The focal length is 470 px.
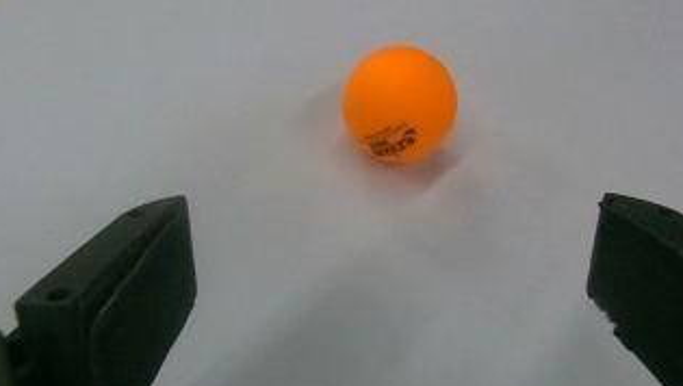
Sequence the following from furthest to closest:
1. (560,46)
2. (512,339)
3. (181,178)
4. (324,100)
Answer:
1. (560,46)
2. (324,100)
3. (181,178)
4. (512,339)

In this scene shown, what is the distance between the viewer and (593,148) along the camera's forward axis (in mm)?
186

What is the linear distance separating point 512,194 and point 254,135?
0.098m

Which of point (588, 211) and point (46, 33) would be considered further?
point (46, 33)

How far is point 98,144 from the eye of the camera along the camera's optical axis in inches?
6.77

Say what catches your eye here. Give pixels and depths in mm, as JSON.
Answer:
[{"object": "orange ball", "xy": [400, 105], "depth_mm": 148}]

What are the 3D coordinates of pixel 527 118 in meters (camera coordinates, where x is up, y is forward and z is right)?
(0.031, 0.195, 0.078)

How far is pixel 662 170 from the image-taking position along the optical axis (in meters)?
0.182

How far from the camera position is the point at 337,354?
13.3 cm

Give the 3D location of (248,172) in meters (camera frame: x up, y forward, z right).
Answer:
(0.007, 0.169, -0.033)

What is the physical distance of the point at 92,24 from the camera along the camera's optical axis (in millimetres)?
210

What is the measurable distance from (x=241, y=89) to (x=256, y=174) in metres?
0.045

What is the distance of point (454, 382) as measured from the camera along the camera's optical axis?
5.14 inches

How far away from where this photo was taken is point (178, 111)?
184mm

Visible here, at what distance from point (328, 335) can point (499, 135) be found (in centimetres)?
10.6

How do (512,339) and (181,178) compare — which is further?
(181,178)

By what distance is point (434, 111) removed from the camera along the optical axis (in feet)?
0.490

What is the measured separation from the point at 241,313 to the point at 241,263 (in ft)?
0.054
